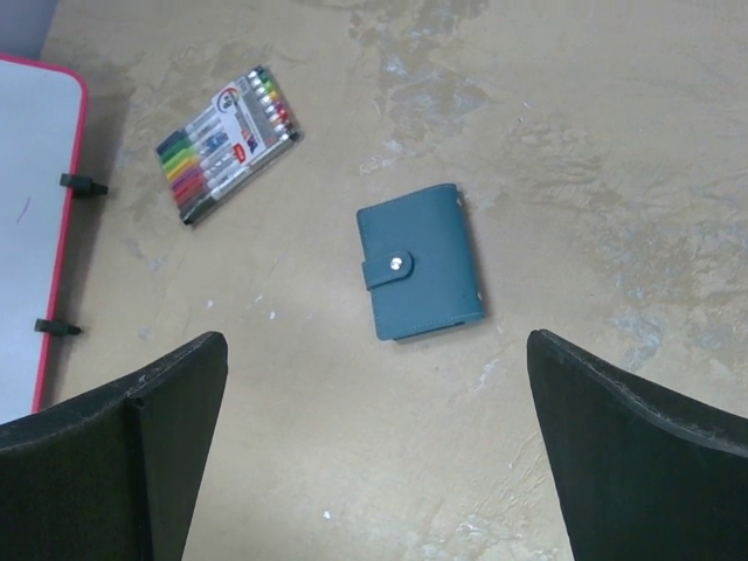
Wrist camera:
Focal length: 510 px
You're trying to reach the wallet at x=417, y=268. Move left or right?
Answer:
right
How far in front of the end effector tip, along its axis, is the wallet at x=417, y=268 in cm? Number only.
Answer:
16
